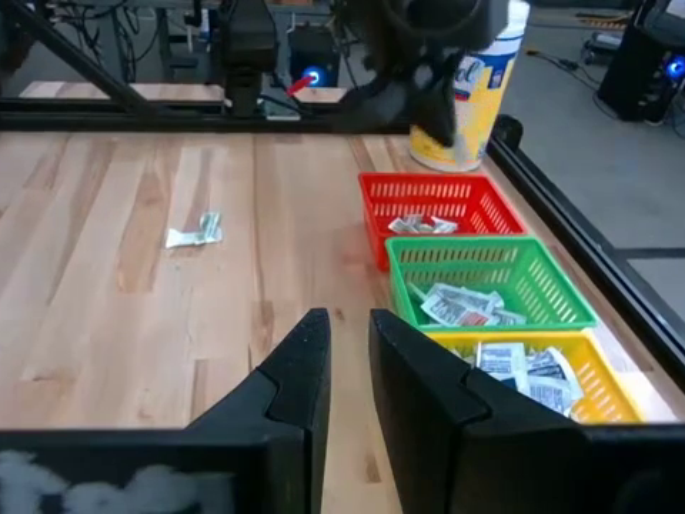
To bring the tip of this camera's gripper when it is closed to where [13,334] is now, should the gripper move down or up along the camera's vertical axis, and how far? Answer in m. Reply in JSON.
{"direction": "down", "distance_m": 0.046}

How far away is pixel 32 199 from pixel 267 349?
34.6cm

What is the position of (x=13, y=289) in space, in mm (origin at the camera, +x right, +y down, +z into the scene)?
(-300, 29, 405)

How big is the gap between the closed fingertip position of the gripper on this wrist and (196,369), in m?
0.29

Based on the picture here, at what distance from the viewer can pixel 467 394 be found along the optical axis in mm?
67

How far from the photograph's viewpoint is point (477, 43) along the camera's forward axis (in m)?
0.33

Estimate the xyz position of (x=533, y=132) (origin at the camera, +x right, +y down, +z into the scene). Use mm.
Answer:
(1223, -804, 3052)

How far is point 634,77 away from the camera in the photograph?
326.4 cm

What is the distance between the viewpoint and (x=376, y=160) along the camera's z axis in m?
0.66

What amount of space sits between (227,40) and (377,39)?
0.32m

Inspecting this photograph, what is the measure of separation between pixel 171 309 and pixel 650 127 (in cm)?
379.5

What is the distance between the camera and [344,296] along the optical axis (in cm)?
44.9

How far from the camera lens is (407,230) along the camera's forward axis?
514 mm

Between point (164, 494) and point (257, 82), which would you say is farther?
point (257, 82)

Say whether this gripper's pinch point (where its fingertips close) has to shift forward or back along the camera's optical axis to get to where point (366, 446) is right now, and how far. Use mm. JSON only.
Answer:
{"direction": "forward", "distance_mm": 225}

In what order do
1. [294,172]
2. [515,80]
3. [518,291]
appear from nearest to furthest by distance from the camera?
[518,291], [294,172], [515,80]

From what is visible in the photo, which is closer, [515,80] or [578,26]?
[515,80]

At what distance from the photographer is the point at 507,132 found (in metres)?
0.73

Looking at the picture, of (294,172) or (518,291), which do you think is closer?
(518,291)

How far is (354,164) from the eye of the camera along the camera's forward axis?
649 millimetres

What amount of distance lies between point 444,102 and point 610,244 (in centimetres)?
208.9

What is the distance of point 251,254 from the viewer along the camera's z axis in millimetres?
479

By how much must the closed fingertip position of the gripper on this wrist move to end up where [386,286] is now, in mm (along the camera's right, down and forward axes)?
(38, 10, 356)

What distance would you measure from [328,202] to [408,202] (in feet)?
0.32

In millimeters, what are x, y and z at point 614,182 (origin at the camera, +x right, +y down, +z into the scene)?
(1505, -415, 2644)

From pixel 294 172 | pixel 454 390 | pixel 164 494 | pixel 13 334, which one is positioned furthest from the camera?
pixel 294 172

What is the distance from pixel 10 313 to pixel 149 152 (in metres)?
0.30
